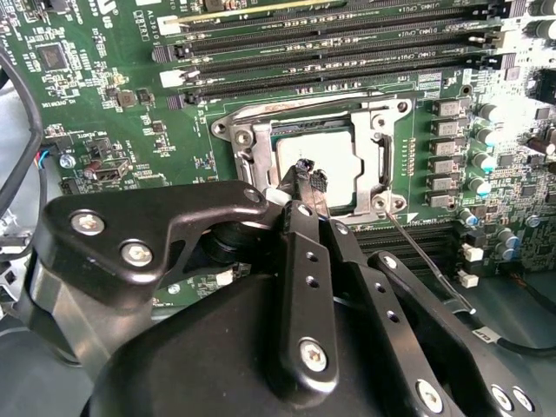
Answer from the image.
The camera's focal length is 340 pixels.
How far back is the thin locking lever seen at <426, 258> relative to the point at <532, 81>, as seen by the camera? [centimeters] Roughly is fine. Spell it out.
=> Four centimetres.
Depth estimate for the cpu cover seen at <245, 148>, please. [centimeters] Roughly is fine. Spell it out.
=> Eighteen centimetres.
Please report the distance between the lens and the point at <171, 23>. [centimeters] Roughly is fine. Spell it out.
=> Fourteen centimetres.
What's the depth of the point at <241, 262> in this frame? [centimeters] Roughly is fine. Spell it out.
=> Eleven centimetres.
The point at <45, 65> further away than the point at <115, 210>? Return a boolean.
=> True
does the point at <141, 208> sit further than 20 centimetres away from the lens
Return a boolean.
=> False
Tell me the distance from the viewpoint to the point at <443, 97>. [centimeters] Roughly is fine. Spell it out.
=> Seventeen centimetres.
